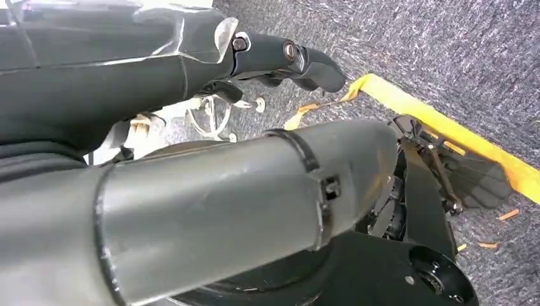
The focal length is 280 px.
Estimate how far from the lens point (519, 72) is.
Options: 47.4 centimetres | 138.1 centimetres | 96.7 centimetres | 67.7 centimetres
47.4 centimetres
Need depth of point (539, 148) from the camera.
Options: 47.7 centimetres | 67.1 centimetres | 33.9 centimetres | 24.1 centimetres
47.7 centimetres
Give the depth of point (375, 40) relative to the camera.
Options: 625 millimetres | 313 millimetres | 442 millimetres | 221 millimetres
625 millimetres
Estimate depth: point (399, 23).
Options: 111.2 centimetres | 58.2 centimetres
58.2 centimetres
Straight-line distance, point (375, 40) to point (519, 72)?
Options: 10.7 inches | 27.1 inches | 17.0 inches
10.7 inches
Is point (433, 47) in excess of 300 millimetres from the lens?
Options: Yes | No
Yes
